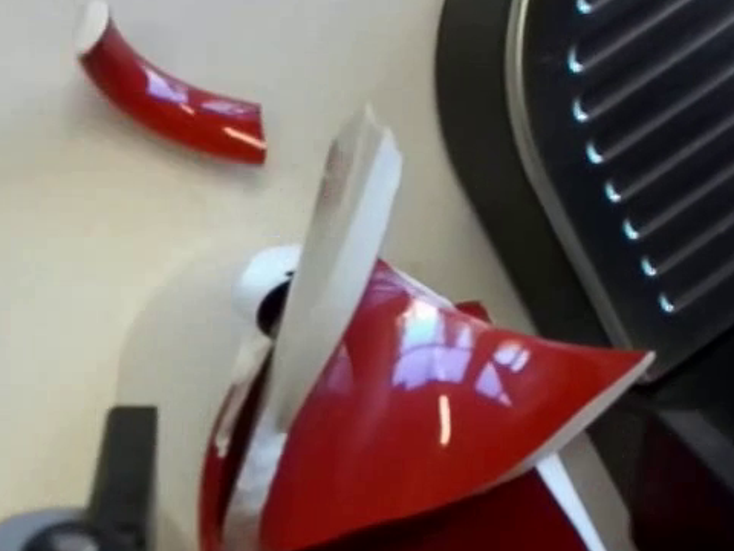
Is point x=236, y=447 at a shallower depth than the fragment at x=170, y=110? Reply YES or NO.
YES
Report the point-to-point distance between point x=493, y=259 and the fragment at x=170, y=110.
Around 3.9 in
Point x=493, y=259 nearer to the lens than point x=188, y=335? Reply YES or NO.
NO
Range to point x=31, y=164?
Around 10.3 in
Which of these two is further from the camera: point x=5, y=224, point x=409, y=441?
Point x=5, y=224
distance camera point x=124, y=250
Around 10.8 in
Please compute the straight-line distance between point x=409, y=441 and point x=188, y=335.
Around 2.3 in
